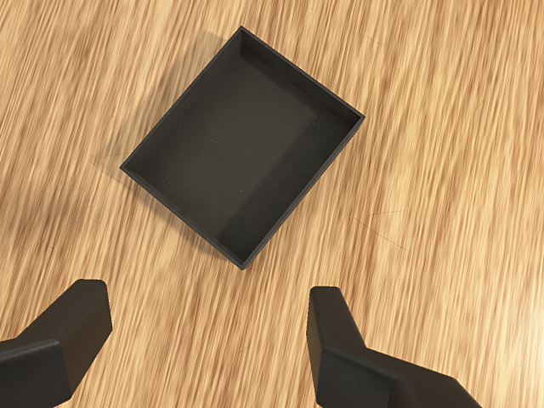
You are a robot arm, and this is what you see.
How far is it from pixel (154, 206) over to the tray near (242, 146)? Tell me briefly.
About 7.3 cm, straight-line.
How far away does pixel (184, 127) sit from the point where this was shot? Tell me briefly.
Looks like 24.5 cm.
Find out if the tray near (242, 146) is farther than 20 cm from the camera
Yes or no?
Yes.
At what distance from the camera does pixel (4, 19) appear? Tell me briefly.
Close to 26.6 cm.
